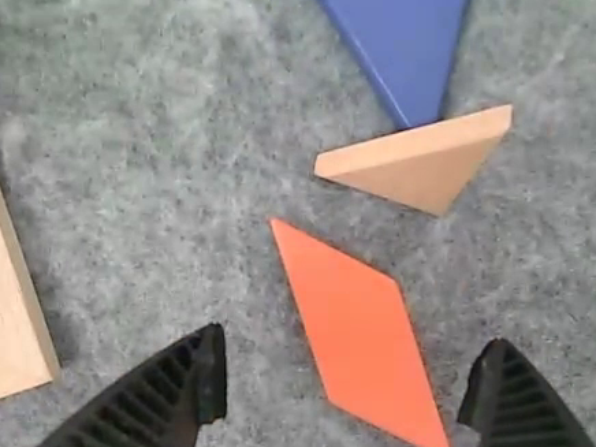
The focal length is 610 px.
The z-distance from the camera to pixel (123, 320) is 0.157 meters.
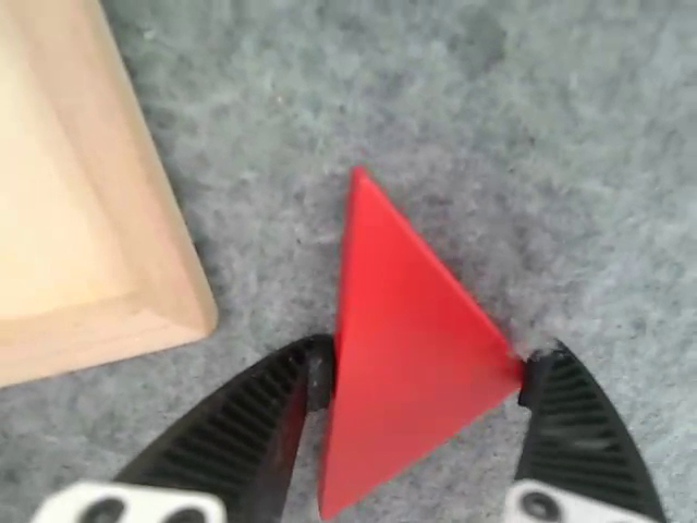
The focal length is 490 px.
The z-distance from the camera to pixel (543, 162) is 0.101 meters.
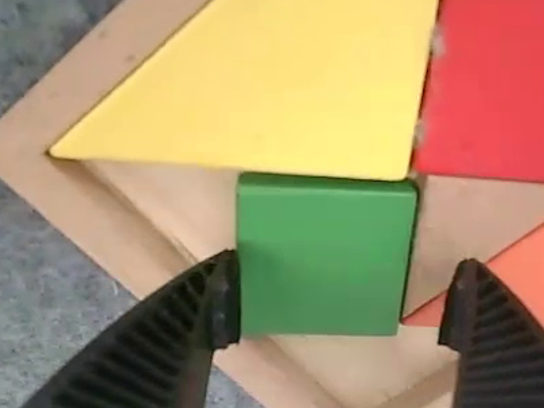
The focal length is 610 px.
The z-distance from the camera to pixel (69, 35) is 0.115 meters.
